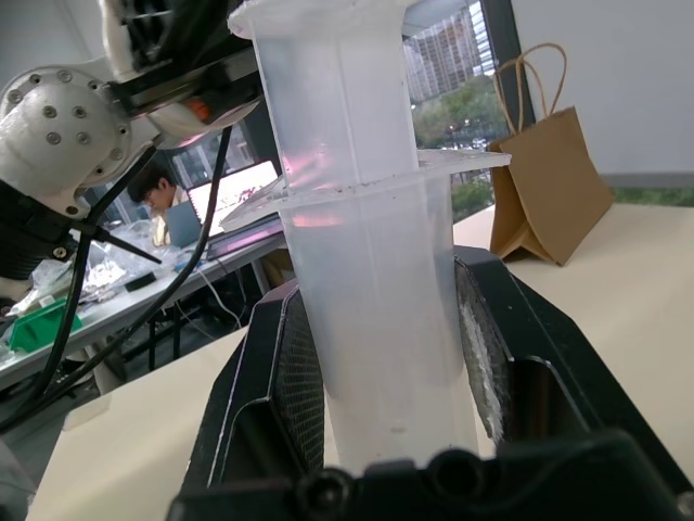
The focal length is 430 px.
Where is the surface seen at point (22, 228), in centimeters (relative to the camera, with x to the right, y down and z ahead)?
(-15.7, -1.6, 20.9)

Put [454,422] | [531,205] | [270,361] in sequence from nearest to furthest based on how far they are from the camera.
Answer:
[270,361] < [454,422] < [531,205]

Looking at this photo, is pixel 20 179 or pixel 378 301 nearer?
pixel 378 301

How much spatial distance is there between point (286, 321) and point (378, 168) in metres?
0.03

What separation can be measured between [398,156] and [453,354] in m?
0.04

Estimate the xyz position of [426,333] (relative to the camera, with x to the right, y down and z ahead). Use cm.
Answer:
(1.7, 1.4, 8.2)

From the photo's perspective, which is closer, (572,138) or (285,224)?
(285,224)

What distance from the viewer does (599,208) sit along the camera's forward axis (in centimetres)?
54.4

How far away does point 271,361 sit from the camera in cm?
6.6

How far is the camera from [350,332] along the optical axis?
0.08 metres

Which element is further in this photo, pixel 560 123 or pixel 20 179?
pixel 560 123

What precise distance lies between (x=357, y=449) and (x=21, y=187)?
0.20 metres

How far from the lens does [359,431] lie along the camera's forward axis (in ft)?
0.29

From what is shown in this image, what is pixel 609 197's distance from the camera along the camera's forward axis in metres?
0.57

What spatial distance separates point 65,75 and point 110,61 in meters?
0.02

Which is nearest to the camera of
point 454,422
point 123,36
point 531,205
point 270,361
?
point 270,361

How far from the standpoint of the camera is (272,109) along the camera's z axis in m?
0.08

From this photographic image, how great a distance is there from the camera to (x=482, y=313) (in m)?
0.07

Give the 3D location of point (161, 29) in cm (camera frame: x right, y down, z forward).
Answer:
(-6.2, -8.0, 14.7)

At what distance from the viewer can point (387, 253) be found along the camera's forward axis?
0.253 feet

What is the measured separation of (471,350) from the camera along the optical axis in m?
0.08
